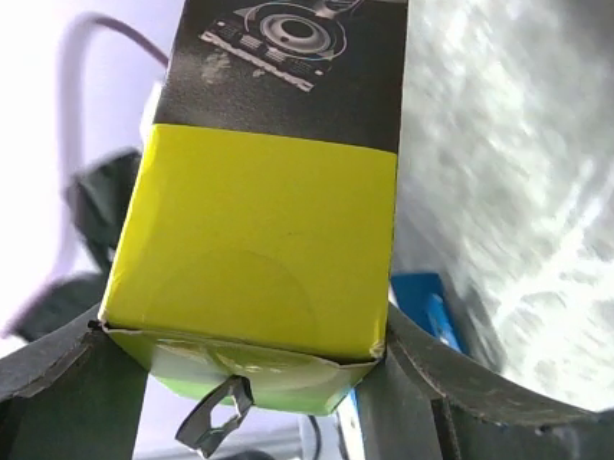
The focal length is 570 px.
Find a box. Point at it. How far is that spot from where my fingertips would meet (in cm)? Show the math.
Where the fingertips would meet: at (249, 294), depth ≈ 14.9 cm
Box: at (250, 270), depth ≈ 10.7 cm
Ahead = object depth - fingertip depth = 10.7 - 14.9 = -4.2 cm
Right of the fingertips ≈ 0.2 cm
Down from the fingertips ≈ -1.0 cm
Straight-line distance = √(ahead² + right² + down²) = √((-4.2)² + 0.2² + (-1.0)²) = 4.3 cm
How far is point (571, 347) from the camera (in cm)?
24.3
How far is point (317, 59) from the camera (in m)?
0.125
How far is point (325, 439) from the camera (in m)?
0.635
